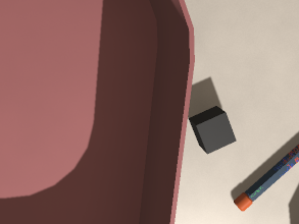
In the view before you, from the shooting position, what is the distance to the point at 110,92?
331mm

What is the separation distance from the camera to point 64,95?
32.7 cm

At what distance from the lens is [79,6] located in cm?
31.8

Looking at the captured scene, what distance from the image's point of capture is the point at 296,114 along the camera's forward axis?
0.36 m

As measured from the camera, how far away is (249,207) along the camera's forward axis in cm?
36.7

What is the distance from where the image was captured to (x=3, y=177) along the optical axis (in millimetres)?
331

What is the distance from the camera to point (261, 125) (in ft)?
1.17
